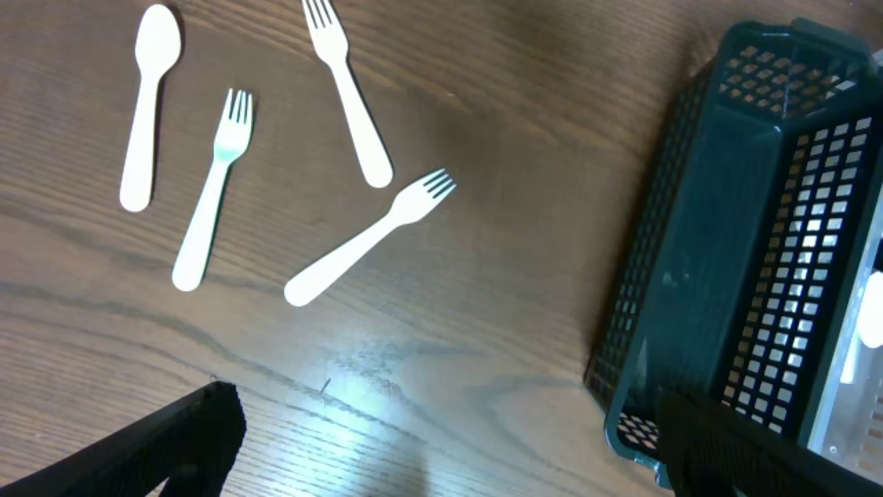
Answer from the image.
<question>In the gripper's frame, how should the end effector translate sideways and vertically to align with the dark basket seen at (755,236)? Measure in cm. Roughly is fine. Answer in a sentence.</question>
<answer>In the gripper frame, pointing the fingers straight at the dark basket seen at (755,236) calls for a shift of 26 centimeters right and 8 centimeters down.</answer>
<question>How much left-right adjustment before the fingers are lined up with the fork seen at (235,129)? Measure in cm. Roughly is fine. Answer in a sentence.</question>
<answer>The sideways correction needed to align the end effector with the fork seen at (235,129) is 17 centimeters left.</answer>
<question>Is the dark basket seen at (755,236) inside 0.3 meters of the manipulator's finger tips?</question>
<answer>no</answer>
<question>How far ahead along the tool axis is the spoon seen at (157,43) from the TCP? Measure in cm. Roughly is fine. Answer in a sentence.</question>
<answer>The approach-axis offset between the TCP and the spoon seen at (157,43) is 32 centimeters.</answer>
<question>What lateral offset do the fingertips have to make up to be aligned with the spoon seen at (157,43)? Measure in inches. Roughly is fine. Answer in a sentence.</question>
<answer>With respect to the gripper tips, the lateral displacement of the spoon seen at (157,43) is 9 inches left.</answer>
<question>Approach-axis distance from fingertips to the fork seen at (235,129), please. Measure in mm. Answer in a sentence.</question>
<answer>Along the tool axis, the fork seen at (235,129) sits beyond the tool tip by 287 millimeters.</answer>
